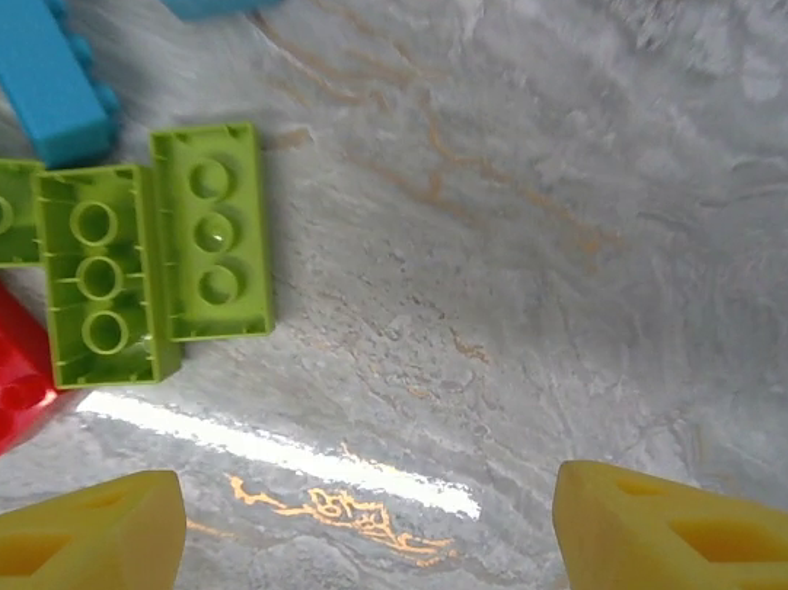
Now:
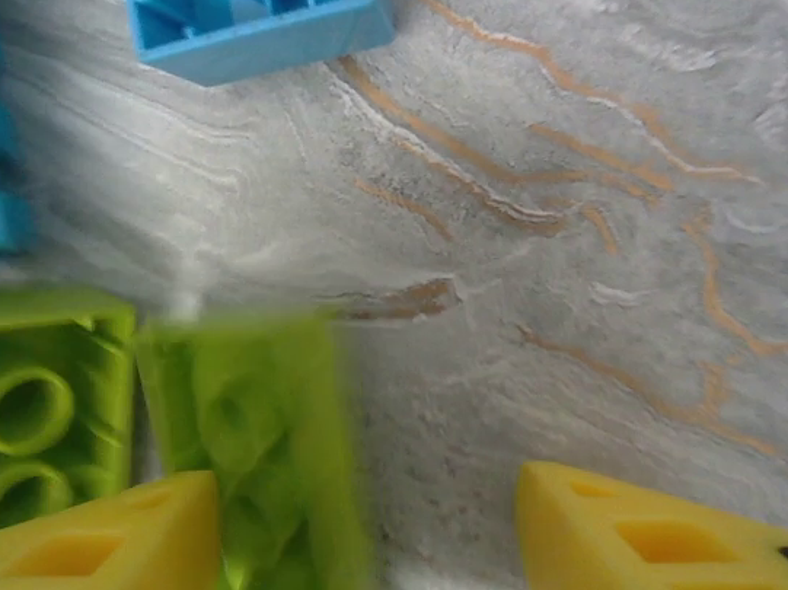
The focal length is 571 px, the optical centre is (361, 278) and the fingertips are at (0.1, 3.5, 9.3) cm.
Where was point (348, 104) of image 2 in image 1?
[256, 36]
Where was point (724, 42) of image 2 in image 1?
[433, 15]
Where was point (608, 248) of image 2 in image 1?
[384, 112]
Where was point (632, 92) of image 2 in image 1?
[393, 35]
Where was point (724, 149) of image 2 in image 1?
[435, 65]
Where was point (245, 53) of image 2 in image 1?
[205, 0]
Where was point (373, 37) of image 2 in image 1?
[268, 0]
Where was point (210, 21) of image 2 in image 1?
out of view
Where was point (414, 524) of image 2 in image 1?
[287, 266]
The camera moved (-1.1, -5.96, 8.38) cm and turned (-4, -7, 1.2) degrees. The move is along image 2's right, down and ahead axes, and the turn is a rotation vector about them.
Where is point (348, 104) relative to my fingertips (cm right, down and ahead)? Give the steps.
In image 1: (256, 36)
Lens distortion: small
Without the rotation = (256, 36) rotated by (4, 7, -1.2) degrees = (319, -7)
Parallax in y = -7 - 104 = -111 px
Pixels from centre = -7 - 278 = -285 px
Depth = (focal length * move down - pixels from centre * move ahead) / parallax = (571 * (-5.96) - (-285) * 8.38) / (-111) = (-3403.16 - (-2388.3)) / (-111) = -1014.86 / (-111) = 9.1 cm
Right of the camera = (x - centre x) * depth / focal length = (348 - 361) * 9.1 / 571 = -0.2 cm
Down from the camera = (y - centre y) * depth / focal length = (104 - 278) * 9.1 / 571 = -2.8 cm
Offset = (right, down, depth) - fingertips = (-0.2, -2.8, 9.1) - (0.1, 3.5, 9.3) = (-0.3, -6.3, -0.2) cm
Between the fingers? no
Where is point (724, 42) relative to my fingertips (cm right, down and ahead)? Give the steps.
In image 1: (433, 15)
Lens distortion: small
Without the rotation = (433, 15) rotated by (4, 7, -1.2) degrees = (503, -44)
Parallax in x = 503 - 724 = -221 px
Pixels from centre = 503 - 361 = 142 px
Depth = (focal length * move right - pixels from centre * move ahead) / parallax = (571 * (-1.1) - 142 * 8.38) / (-221) = (-628.1 - 1189.96) / (-221) = -1818.06 / (-221) = 8.2 cm
Right of the camera = (x - centre x) * depth / focal length = (724 - 361) * 8.2 / 571 = 5.2 cm
Down from the camera = (y - centre y) * depth / focal length = (42 - 278) * 8.2 / 571 = -3.4 cm
Offset = (right, down, depth) - fingertips = (5.2, -3.4, 8.2) - (0.1, 3.5, 9.3) = (5.1, -6.9, -1.1) cm
Between the fingers? no
